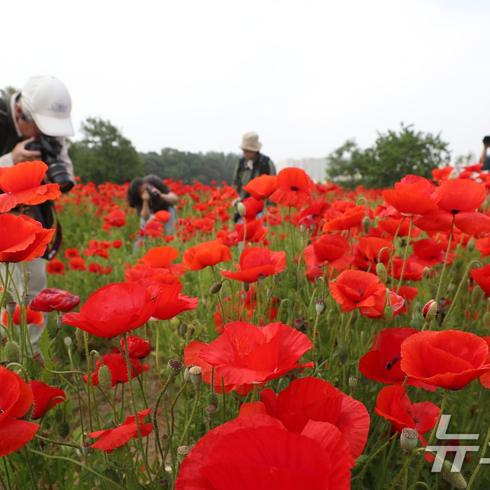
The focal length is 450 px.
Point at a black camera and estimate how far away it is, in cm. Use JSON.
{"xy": [52, 160], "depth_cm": 215.9}
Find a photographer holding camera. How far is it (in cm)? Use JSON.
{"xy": [10, 146], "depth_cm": 235.2}
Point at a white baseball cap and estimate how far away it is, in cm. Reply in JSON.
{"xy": [48, 105], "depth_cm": 218.4}
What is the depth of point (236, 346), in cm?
87.9
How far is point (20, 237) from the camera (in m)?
0.97
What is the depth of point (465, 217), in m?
1.25
